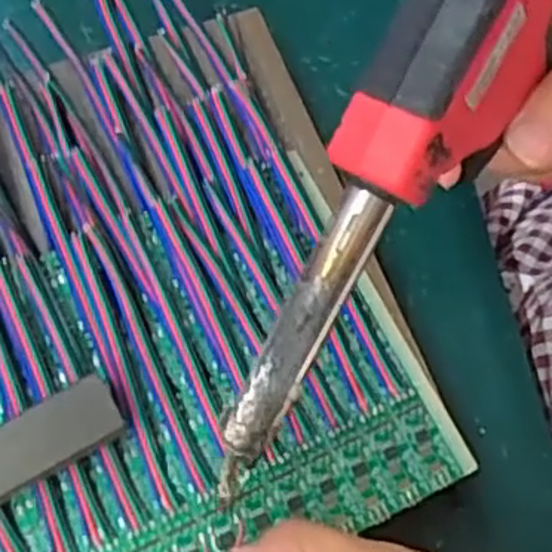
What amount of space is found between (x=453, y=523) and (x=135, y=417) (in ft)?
0.389

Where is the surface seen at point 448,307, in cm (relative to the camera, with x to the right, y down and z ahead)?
(6.9, 1.2, 35.5)

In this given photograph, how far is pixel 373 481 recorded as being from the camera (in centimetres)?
29.7

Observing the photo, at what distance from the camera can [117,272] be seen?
0.307 metres

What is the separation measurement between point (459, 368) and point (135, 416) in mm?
129

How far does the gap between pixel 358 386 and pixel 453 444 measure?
3.6cm

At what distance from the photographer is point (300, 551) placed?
0.865 ft

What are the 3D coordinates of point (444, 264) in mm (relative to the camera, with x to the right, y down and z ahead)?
(68, -5, 358)

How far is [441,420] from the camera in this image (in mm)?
306

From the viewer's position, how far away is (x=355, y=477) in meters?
0.297

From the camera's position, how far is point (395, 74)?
243 mm

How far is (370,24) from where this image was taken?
39.9cm

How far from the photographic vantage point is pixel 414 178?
0.245m

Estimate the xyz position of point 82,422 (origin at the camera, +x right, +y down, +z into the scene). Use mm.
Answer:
(-60, 45, 274)

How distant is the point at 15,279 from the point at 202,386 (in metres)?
0.074

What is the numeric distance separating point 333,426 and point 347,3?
20.6 cm

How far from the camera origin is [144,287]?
30.8 centimetres
